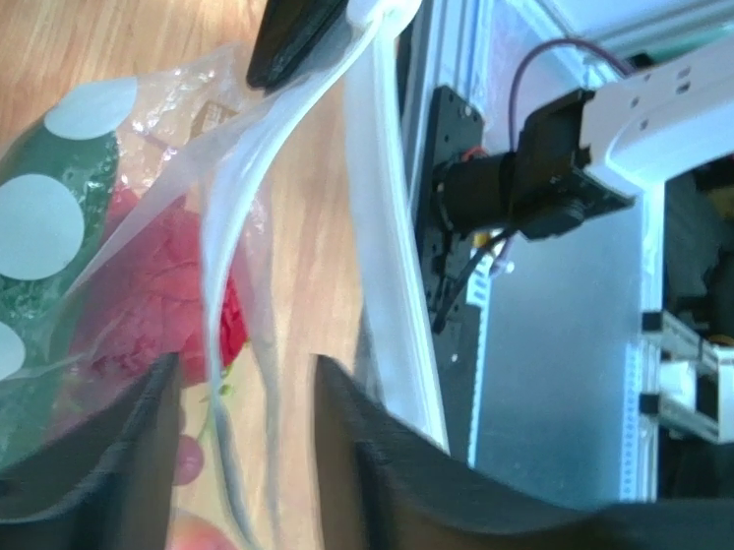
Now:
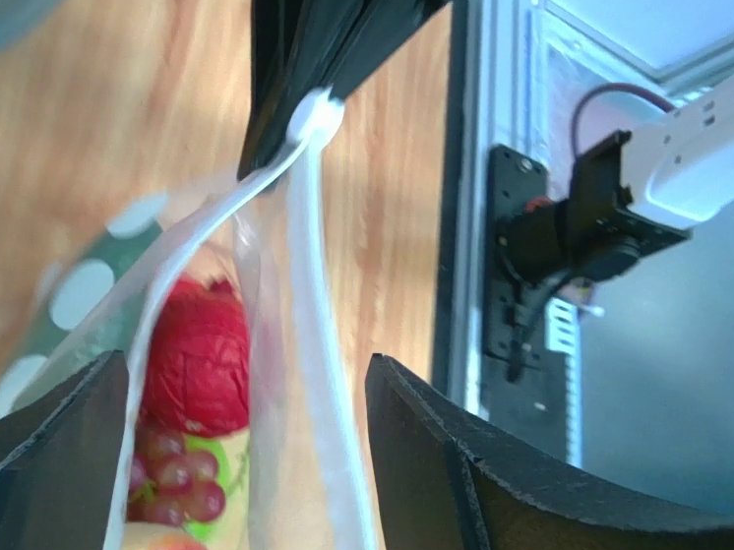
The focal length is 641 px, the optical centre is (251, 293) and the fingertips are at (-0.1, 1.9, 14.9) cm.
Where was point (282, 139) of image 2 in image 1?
[328, 27]
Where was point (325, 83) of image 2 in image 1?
out of view
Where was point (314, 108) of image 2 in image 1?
out of view
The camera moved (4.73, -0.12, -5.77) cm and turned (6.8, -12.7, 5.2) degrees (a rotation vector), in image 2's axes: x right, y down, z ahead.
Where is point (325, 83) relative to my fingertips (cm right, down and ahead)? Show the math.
Match in image 1: out of view, so can't triangulate
Depth by eye ≈ 20.5 cm
Right of the camera = (x - centre x) · depth / focal length = (325 - 251) · 20.5 / 641 = 2.4 cm
Down from the camera = (y - centre y) · depth / focal length = (83 - 293) · 20.5 / 641 = -6.7 cm
From the fingertips = (right, down, depth) - fingertips = (2.4, -6.7, 20.5) - (-0.1, 1.9, 14.9) = (2.5, -8.6, 5.6) cm
Between the fingers? no
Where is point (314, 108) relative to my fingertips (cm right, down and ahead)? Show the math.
Match in image 1: out of view, so can't triangulate
Depth by eye ≈ 20.6 cm
Right of the camera = (x - centre x) · depth / focal length = (314 - 251) · 20.6 / 641 = 2.0 cm
Down from the camera = (y - centre y) · depth / focal length = (108 - 293) · 20.6 / 641 = -5.9 cm
From the fingertips = (right, down, depth) - fingertips = (2.0, -5.9, 20.6) - (-0.1, 1.9, 14.9) = (2.1, -7.8, 5.7) cm
Between the fingers? no
